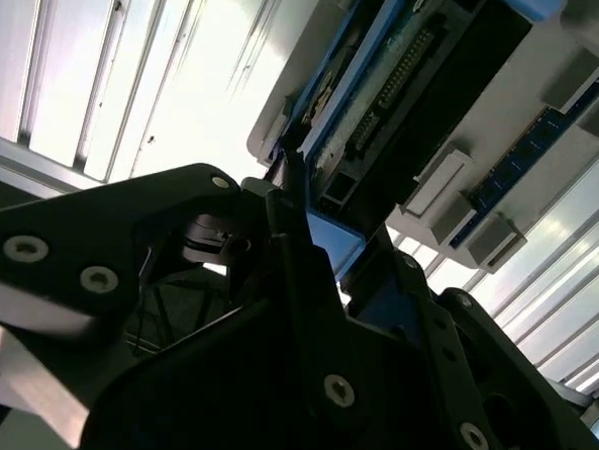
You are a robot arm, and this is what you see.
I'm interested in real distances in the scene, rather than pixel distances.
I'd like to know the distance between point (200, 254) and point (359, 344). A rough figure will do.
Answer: 5 cm
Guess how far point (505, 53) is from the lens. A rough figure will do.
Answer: 9 cm
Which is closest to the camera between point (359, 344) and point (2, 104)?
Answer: point (359, 344)
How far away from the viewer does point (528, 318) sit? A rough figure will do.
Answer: 35 cm
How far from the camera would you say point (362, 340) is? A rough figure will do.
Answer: 9 cm
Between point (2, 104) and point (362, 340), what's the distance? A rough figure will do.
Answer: 30 cm
